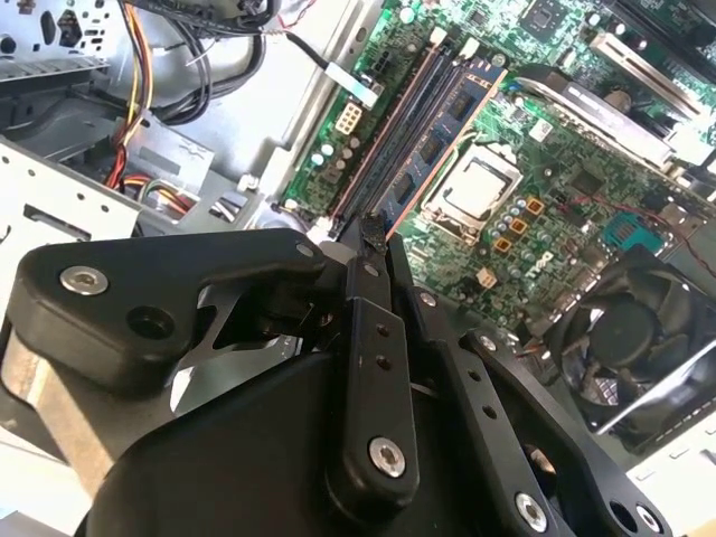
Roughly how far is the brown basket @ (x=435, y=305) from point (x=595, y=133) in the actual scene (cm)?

I'd need a view that shows the brown basket, and this one doesn't.

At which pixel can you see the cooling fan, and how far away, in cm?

(x=639, y=336), 25.5 centimeters

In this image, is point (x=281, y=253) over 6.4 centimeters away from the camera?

Yes.

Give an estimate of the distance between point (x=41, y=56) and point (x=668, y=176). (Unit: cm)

35.6 centimeters.

